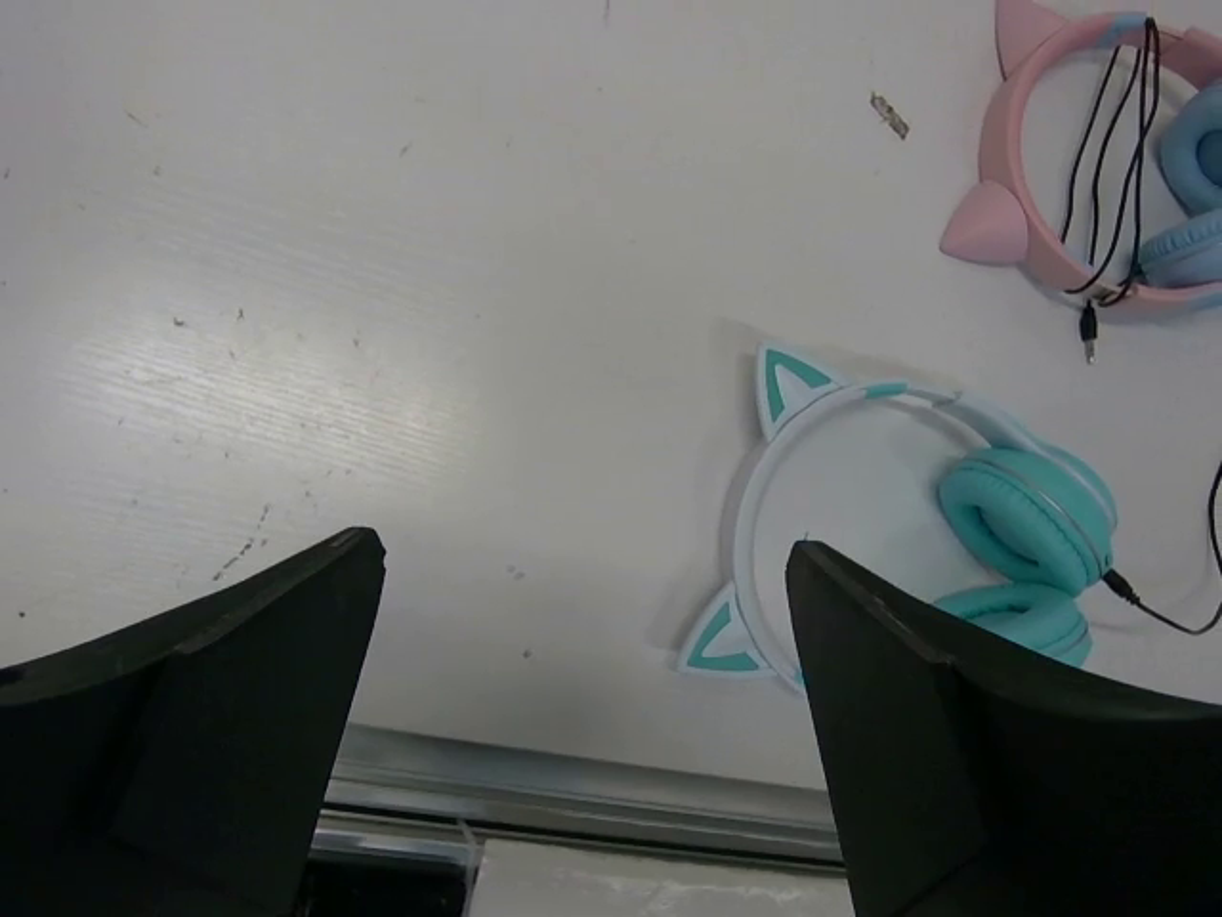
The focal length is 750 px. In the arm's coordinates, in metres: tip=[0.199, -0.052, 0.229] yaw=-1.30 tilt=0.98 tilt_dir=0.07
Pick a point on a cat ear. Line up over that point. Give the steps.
Cat ear: at (791, 383)
Spot straight below the gripper: (467, 529)
Offset right in the picture ≈ 0.158 m
Offset up in the picture ≈ 0.075 m
Picture right, in the arm's axes = (cos(yaw), sin(yaw)) = (cos(-1.30), sin(-1.30)) = (0.267, -0.964)
Picture up, in the arm's axes = (-sin(yaw), cos(yaw)) = (0.964, 0.267)
Move = offset right · picture right + offset up · picture up = 0.158 · (0.267, -0.964) + 0.075 · (0.964, 0.267) = (0.114, -0.132) m
New position = tip + move = (0.199, -0.052) + (0.114, -0.132) = (0.313, -0.184) m
Length of the move = √(0.114² + (-0.132)²) = 0.174 m
Already lined up (within 0.02 m)? 0.174 ≥ 0.02, so no
